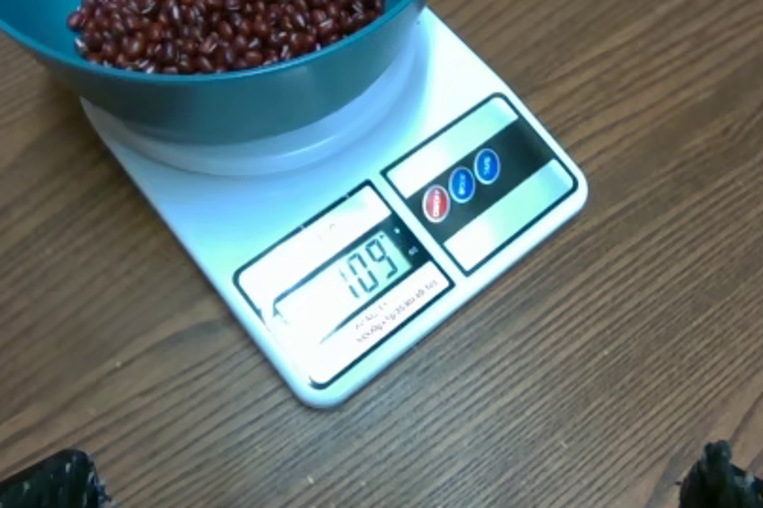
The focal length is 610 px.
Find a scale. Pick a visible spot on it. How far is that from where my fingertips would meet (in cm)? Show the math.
Where the fingertips would meet: pixel (394, 487), depth ≈ 9.5 cm
Scale: pixel (353, 221), depth ≈ 24.3 cm
Ahead = object depth - fingertip depth = 24.3 - 9.5 = 14.8 cm
Right of the fingertips ≈ -1.8 cm
Down from the fingertips ≈ -5.4 cm
Total distance = √(ahead² + right² + down²) = √(14.8² + (-1.8)² + (-5.4)²) = 15.9 cm
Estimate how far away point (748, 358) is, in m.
0.26
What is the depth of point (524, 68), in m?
0.30
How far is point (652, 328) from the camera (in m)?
0.26
